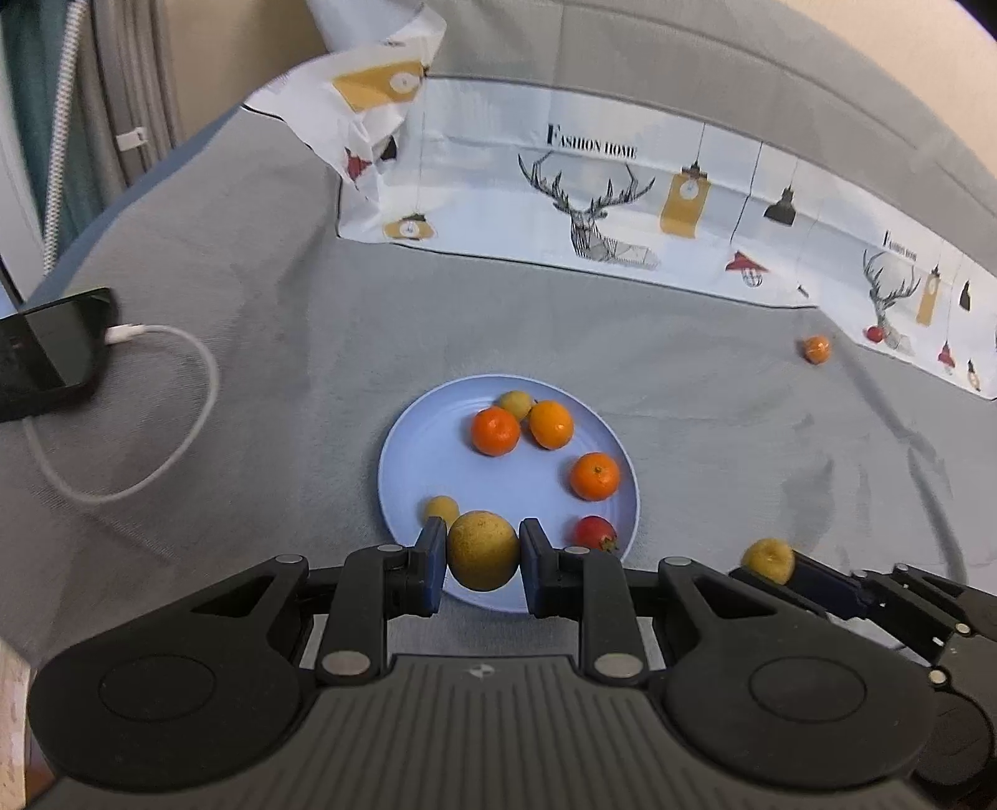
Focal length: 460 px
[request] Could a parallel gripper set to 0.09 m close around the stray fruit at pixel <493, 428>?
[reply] yes
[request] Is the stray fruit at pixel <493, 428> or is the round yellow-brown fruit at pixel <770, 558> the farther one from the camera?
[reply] the stray fruit
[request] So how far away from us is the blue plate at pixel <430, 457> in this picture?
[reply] 35.1 cm
